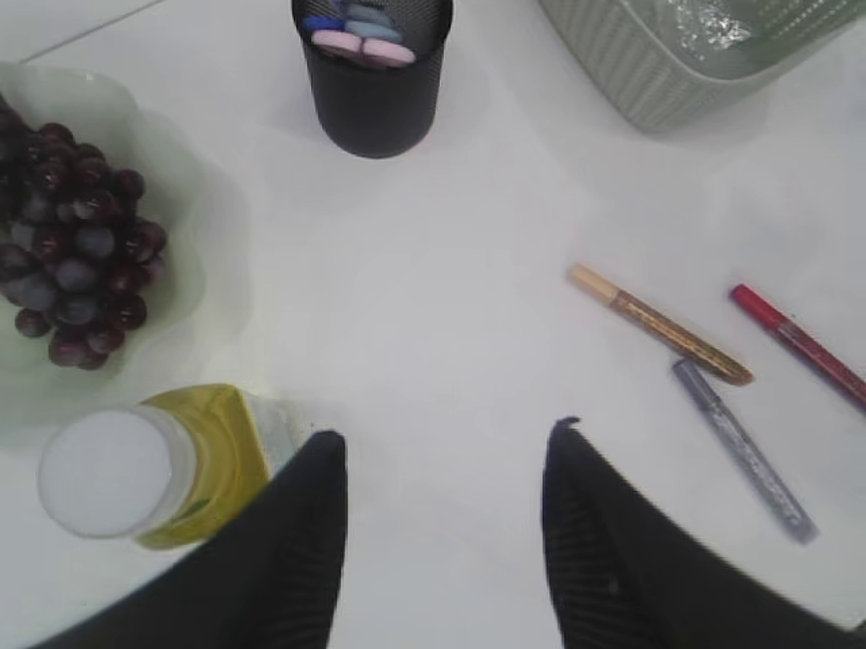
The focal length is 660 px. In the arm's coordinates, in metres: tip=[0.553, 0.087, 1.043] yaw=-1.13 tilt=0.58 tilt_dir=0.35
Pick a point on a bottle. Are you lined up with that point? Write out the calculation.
Bottle: at (164, 469)
Spot straight below the gripper: (408, 453)
Error right in the picture ≈ -0.076 m
Error up in the picture ≈ -0.003 m
Picture right, in the arm's axes = (cos(yaw), sin(yaw)) = (cos(-1.13), sin(-1.13)) = (0.427, -0.904)
Picture up, in the arm's axes = (-sin(yaw), cos(yaw)) = (0.904, 0.427)
Move = error right · picture right + error up · picture up = -0.076 · (0.427, -0.904) + (-0.003) · (0.904, 0.427) = (-0.035, 0.067) m
Goal = tip + move = (0.553, 0.087) + (-0.035, 0.067) = (0.518, 0.154) m
Distance to move = √((-0.035)² + 0.067²) = 0.076 m
Lined up (within 0.02 m)? 0.076 ≥ 0.02, so no
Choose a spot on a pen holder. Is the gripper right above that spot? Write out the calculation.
Pen holder: at (376, 114)
Spot straight below the gripper: (408, 453)
Error right in the picture ≈ -0.024 m
Error up in the picture ≈ 0.187 m
Picture right, in the arm's axes = (cos(yaw), sin(yaw)) = (cos(-1.13), sin(-1.13)) = (0.427, -0.904)
Picture up, in the arm's axes = (-sin(yaw), cos(yaw)) = (0.904, 0.427)
Move = error right · picture right + error up · picture up = -0.024 · (0.427, -0.904) + 0.187 · (0.904, 0.427) = (0.159, 0.102) m
Goal = tip + move = (0.553, 0.087) + (0.159, 0.102) = (0.712, 0.189) m
Distance to move = √(0.159² + 0.102²) = 0.189 m
Lined up (within 0.02 m)? 0.189 ≥ 0.02, so no
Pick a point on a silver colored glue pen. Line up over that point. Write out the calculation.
Silver colored glue pen: at (735, 438)
Spot straight below the gripper: (408, 453)
Error right in the picture ≈ 0.197 m
Error up in the picture ≈ 0.011 m
Picture right, in the arm's axes = (cos(yaw), sin(yaw)) = (cos(-1.13), sin(-1.13)) = (0.427, -0.904)
Picture up, in the arm's axes = (-sin(yaw), cos(yaw)) = (0.904, 0.427)
Move = error right · picture right + error up · picture up = 0.197 · (0.427, -0.904) + 0.011 · (0.904, 0.427) = (0.094, -0.173) m
Goal = tip + move = (0.553, 0.087) + (0.094, -0.173) = (0.647, -0.086) m
Distance to move = √(0.094² + (-0.173)²) = 0.197 m
Lined up before the move (within 0.02 m)? 0.197 ≥ 0.02, so no
